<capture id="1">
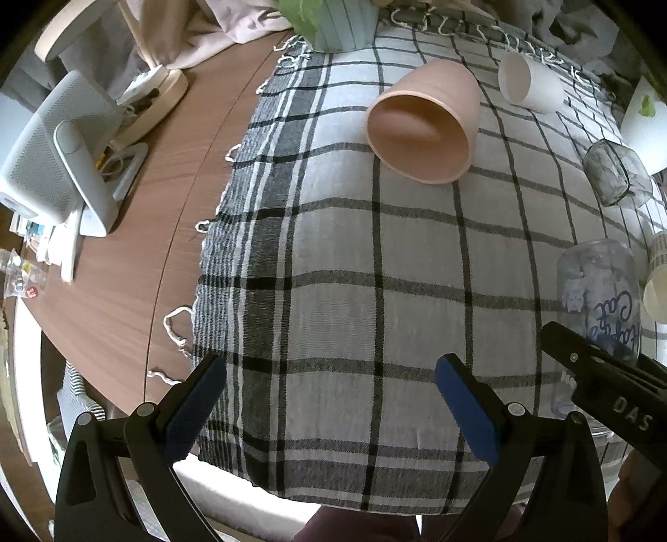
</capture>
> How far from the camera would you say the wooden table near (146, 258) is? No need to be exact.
Depth: 20 cm.
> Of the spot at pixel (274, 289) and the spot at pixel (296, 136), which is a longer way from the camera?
That would be the spot at pixel (296, 136).
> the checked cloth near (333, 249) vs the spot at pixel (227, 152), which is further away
The more distant is the spot at pixel (227, 152).
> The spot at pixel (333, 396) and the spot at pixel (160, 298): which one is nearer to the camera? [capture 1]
The closer one is the spot at pixel (333, 396).
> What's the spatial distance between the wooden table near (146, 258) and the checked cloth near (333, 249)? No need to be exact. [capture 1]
Close to 18 cm.
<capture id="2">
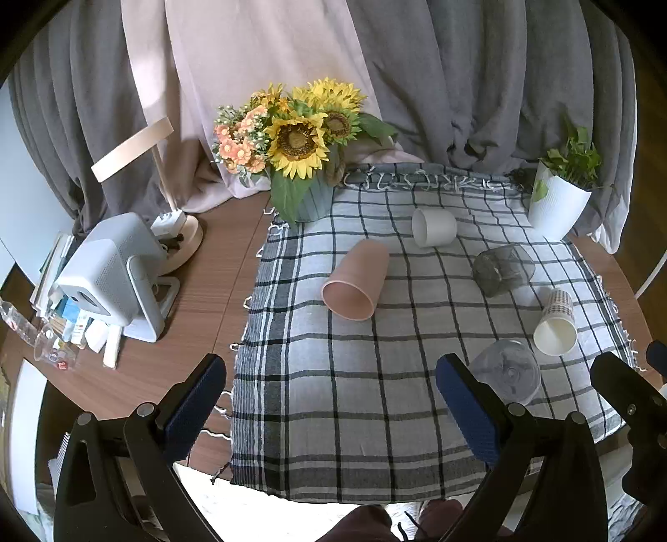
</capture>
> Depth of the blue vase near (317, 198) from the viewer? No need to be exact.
Close to 46 cm.
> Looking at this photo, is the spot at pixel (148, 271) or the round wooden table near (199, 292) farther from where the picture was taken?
Looks like the round wooden table near (199, 292).
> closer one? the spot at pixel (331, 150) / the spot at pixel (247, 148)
Looks like the spot at pixel (247, 148).
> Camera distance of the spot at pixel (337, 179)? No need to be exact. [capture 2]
Its depth is about 45 cm.
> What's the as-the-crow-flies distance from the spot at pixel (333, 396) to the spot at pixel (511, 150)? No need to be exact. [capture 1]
The distance is about 25 cm.
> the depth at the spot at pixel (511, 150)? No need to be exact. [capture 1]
It's roughly 16 cm from the lens.
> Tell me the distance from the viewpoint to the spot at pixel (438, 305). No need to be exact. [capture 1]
Roughly 15 cm from the viewpoint.
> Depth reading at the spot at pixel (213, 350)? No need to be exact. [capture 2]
About 34 cm.
